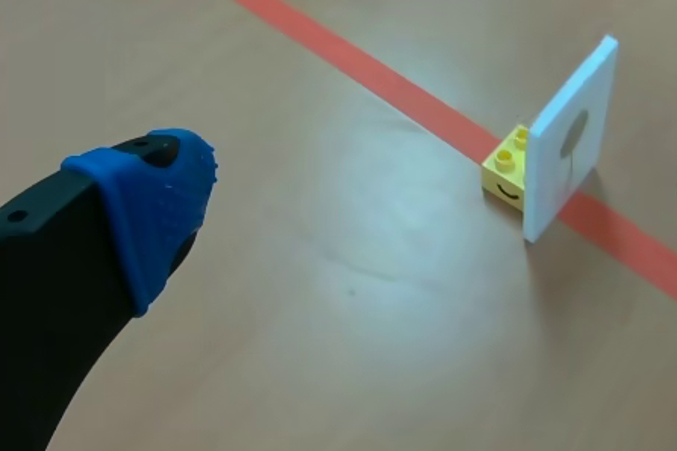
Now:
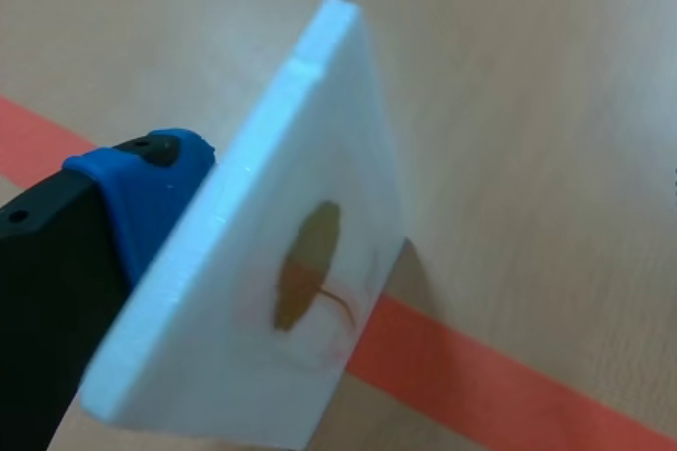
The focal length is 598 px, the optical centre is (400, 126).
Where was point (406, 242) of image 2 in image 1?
[592, 169]
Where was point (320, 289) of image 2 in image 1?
[571, 152]
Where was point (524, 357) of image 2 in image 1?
[647, 231]
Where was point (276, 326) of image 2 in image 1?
[561, 151]
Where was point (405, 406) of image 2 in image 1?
[583, 237]
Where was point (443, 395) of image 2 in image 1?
[602, 237]
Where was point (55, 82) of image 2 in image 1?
[409, 58]
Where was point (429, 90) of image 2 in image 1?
[615, 99]
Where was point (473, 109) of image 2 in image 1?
[639, 113]
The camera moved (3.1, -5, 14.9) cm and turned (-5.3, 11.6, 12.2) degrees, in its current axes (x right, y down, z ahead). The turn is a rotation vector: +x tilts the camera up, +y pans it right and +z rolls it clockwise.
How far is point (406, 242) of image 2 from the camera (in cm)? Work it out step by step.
Same point in image 1: (592, 169)
Lens distortion: small
Without the rotation = (592, 169) rotated by (5.3, -11.6, -12.2) degrees = (465, 86)
Parallax in y = 86 − 242 = -156 px
Pixels from centre = 86 − 126 = -40 px
Depth = (focal length × move down − pixels from centre × move ahead) / parallax = (598 × (-5) − (-40) × 14.9) / (-156) = (-2990 − (-596)) / (-156) = -2394 / (-156) = 15.3 cm
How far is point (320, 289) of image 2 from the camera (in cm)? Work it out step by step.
Same point in image 1: (571, 152)
Lens distortion: small
Without the rotation = (571, 152) rotated by (5.3, -11.6, -12.2) degrees = (442, 74)
Parallax in y = 74 − 289 = -215 px
Pixels from centre = 74 − 126 = -52 px
Depth = (focal length × move down − pixels from centre × move ahead) / parallax = (598 × (-5) − (-52) × 14.9) / (-215) = (-2990 − (-774.8)) / (-215) = -2215.2 / (-215) = 10.3 cm
